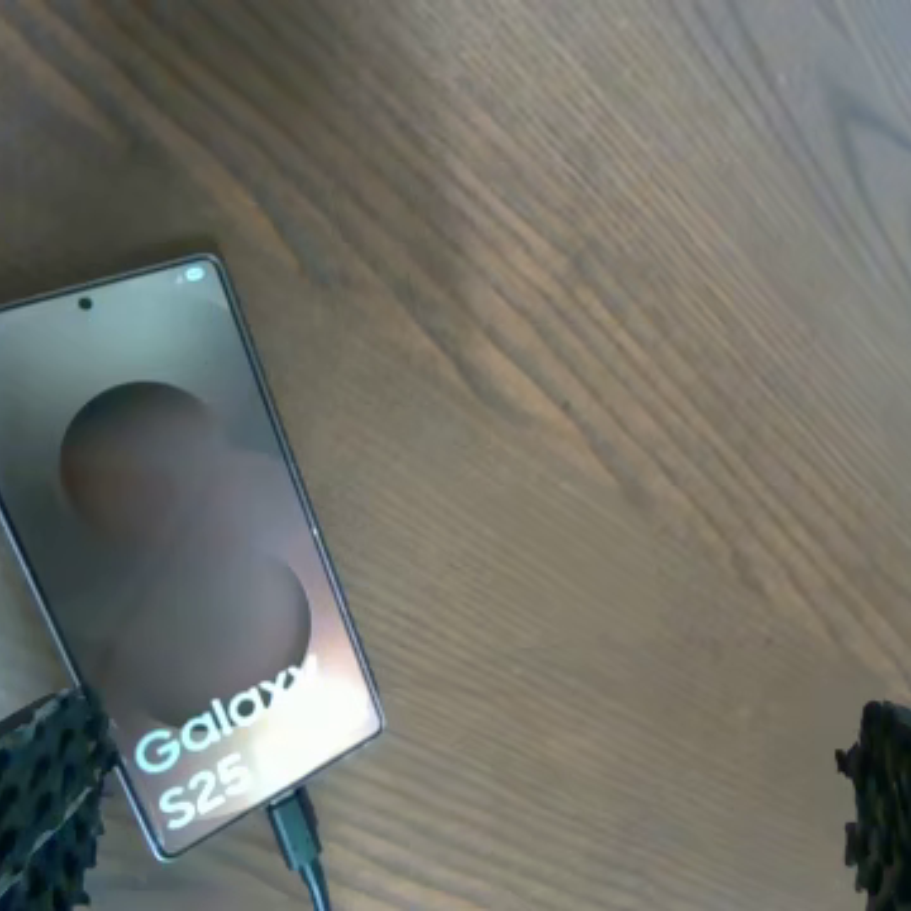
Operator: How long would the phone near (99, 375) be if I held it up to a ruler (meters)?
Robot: 0.159 m, roughly.
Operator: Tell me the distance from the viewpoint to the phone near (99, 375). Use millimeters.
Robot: 222 mm or so.
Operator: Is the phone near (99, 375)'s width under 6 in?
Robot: Yes
